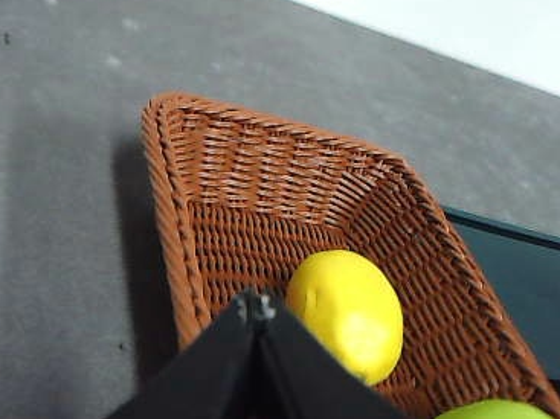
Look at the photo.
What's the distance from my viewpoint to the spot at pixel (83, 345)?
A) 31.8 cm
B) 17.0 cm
A)
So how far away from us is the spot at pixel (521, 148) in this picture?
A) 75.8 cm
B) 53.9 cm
A)
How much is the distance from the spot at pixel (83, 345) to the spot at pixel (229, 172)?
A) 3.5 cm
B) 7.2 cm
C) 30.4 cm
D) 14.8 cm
D)
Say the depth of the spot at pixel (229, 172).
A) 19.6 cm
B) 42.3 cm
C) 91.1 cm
B)
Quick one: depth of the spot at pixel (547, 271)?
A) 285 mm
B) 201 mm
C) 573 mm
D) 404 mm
C)
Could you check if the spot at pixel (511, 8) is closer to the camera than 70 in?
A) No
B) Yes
B)
